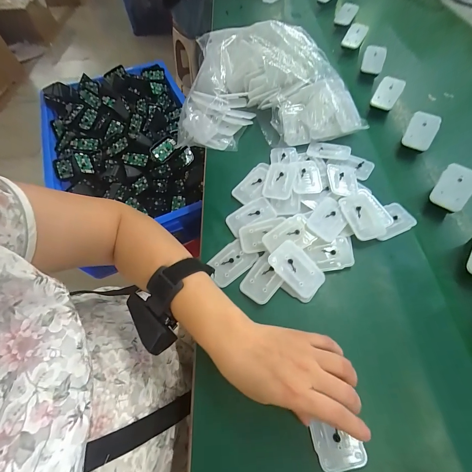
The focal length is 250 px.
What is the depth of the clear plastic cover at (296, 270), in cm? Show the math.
Endpoints: (277, 247), (317, 291)
Real size: about 7.4 cm
Size in pixels = sqrt((317 - 277)^2 + (291 - 247)^2) = 59 px
Distance from the camera = focal length * real size / size in pixels = 250 * 7.4 / 59 = 31.4 cm
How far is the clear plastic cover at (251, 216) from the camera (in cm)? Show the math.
Endpoints: (228, 227), (271, 205)
Real size: about 7.0 cm
Size in pixels = sqrt((271 - 228)^2 + (227 - 205)^2) = 48 px
Distance from the camera = focal length * real size / size in pixels = 250 * 7.0 / 48 = 36.5 cm
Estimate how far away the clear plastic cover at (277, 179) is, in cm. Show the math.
Endpoints: (279, 162), (279, 199)
Real size: about 5.6 cm
Size in pixels = 199 - 162 = 37 px
Distance from the camera = focal length * real size / size in pixels = 250 * 5.6 / 37 = 37.8 cm
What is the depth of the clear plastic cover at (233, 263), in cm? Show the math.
Endpoints: (218, 286), (257, 253)
Real size: about 6.9 cm
Size in pixels = sqrt((257 - 218)^2 + (286 - 253)^2) = 51 px
Distance from the camera = focal length * real size / size in pixels = 250 * 6.9 / 51 = 33.8 cm
